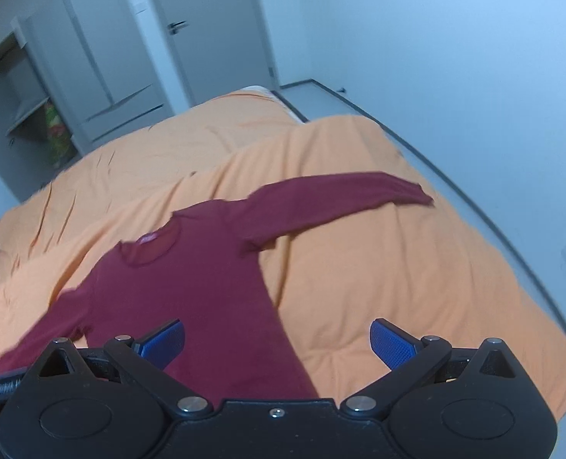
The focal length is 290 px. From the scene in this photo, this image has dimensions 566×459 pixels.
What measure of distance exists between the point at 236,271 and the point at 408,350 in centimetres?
44.1

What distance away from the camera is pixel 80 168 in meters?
1.277

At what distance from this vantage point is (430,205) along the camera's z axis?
540 mm

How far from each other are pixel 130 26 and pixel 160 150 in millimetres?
1644

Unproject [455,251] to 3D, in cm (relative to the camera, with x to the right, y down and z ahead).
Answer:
(31.3, 3.4, 45.4)

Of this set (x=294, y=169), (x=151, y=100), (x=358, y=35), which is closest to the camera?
(x=294, y=169)

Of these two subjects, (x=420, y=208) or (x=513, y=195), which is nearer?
(x=420, y=208)

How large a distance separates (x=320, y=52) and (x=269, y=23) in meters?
0.550

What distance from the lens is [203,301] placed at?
1.576 feet

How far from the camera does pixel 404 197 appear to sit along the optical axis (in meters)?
0.536

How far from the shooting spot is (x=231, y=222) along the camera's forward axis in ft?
1.920

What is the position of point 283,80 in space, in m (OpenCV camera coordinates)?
(0.007, -1.517, 2.632)

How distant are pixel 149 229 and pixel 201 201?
5.68 inches

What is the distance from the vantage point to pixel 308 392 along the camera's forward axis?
0.350 m

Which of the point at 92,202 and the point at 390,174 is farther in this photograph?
the point at 92,202

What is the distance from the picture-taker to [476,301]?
0.388 m

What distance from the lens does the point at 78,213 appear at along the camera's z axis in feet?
3.291

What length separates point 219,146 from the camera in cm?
104.2

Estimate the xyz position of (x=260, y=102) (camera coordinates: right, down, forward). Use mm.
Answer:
(-102, -599, 1255)

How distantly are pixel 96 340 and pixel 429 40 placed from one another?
170.0cm

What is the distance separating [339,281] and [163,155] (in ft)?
3.196

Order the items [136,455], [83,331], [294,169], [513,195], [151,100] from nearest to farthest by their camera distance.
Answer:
[136,455] < [83,331] < [294,169] < [513,195] < [151,100]
